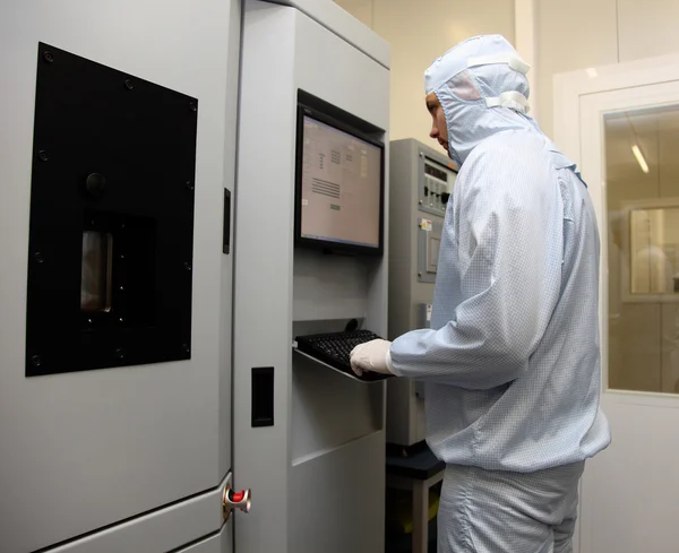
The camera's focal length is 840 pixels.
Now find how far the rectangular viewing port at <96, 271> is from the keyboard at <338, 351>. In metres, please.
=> 0.66 m
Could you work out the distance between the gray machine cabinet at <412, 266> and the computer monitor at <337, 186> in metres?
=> 0.48 m
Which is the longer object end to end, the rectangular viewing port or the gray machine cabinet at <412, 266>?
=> the gray machine cabinet
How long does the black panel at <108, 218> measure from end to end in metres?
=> 0.54 m
